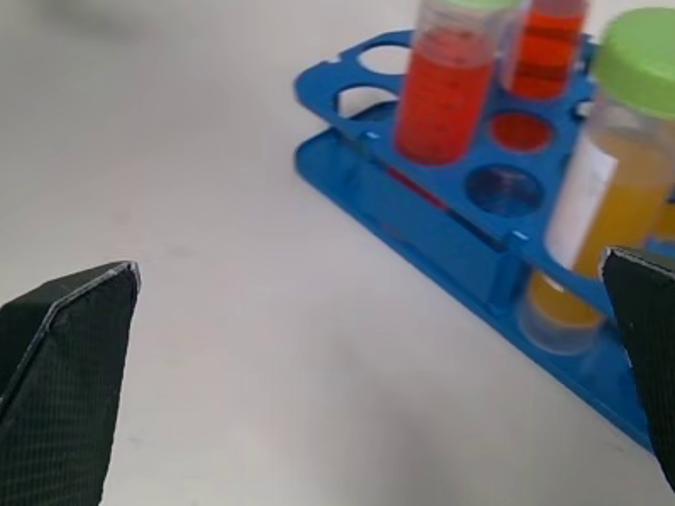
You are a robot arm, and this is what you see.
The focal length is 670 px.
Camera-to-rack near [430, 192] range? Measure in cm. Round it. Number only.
24
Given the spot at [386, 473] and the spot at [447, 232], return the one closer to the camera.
spot at [386, 473]
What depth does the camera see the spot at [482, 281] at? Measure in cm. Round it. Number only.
24
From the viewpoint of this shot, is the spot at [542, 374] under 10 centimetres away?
no
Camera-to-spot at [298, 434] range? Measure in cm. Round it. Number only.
22
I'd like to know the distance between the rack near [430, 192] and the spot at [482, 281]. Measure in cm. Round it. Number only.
4
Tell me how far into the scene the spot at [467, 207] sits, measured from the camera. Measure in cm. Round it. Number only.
23
